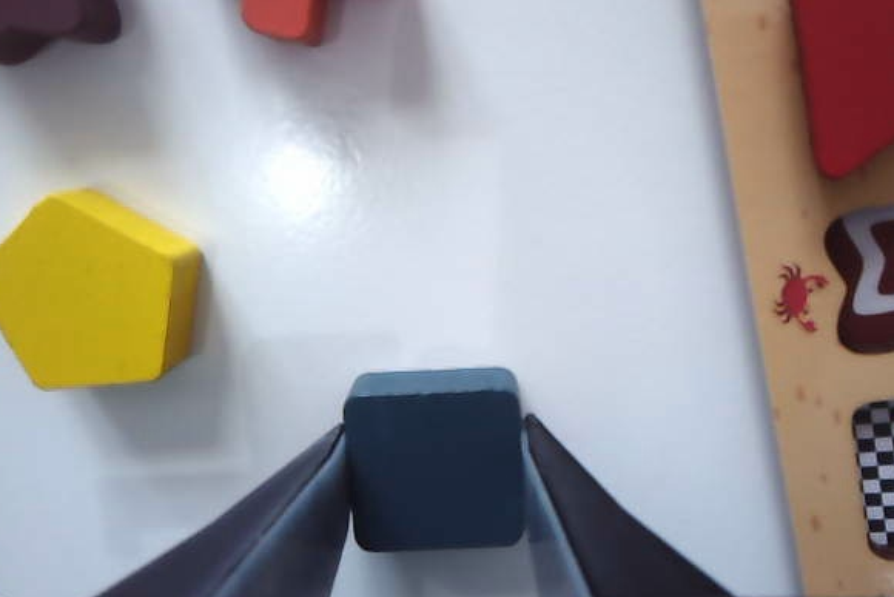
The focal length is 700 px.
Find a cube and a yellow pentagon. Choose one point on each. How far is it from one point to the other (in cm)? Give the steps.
Cube: at (435, 458), depth ≈ 11.0 cm
Yellow pentagon: at (88, 289), depth ≈ 11.2 cm
Gap in the image plane ≈ 6.1 cm
Depth gap = 11.2 − 11.0 = 0.2 cm
Straight-line distance = √(gap in the image plane² + depth gap²) = √(6.1² + 0.2²) = 6.1 cm
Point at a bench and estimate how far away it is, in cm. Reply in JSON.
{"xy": [484, 179], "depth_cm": 11.6}
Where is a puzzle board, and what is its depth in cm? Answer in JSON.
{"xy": [754, 256], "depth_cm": 11.8}
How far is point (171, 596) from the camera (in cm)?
6.2
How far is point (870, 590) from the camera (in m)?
0.13
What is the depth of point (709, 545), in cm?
13.7
